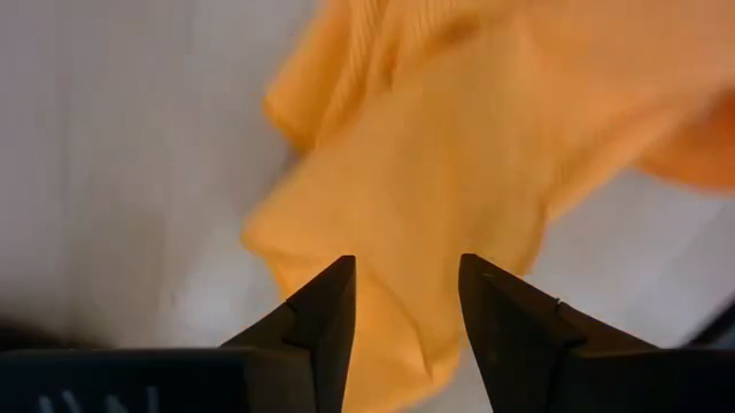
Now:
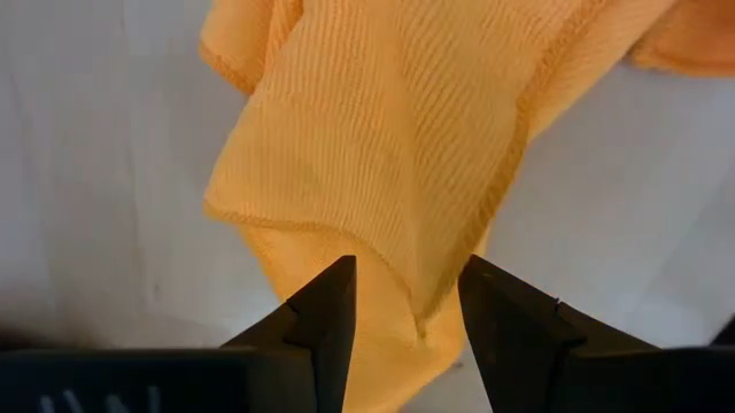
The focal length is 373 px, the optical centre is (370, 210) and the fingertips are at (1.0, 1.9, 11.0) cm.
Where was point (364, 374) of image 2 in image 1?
[367, 383]
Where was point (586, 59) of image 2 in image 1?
[593, 167]
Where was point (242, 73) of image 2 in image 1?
[299, 131]
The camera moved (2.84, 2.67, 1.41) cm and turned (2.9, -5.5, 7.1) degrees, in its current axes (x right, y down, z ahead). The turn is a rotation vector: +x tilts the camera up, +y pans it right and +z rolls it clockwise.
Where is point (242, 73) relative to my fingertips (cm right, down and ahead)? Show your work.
Match in image 1: (299, 131)
Lens distortion: small
Without the rotation = (299, 131) rotated by (-2.9, 5.5, -7.1) degrees = (328, 158)
Disparity in x = 328 - 242 = 86 px
Pixels from centre = 328 - 370 = -42 px
Depth = (focal length * move right - pixels from centre * move ahead) / disparity = (373 * 2.84 - (-42) * 1.41) / 86 = (1059.32 - (-59.22)) / 86 = 1118.54 / 86 = 13.0 cm
Right of the camera = (x - centre x) * depth / focal length = (242 - 370) * 13.0 / 373 = -4.5 cm
Down from the camera = (y - centre y) * depth / focal length = (73 - 210) * 13.0 / 373 = -4.8 cm
From the fingertips = (right, down, depth) - fingertips = (-4.5, -4.8, 13.0) - (1.0, 1.9, 11.0) = (-5.5, -6.7, 2.0) cm
Would the fingertips close on that exact spot? no
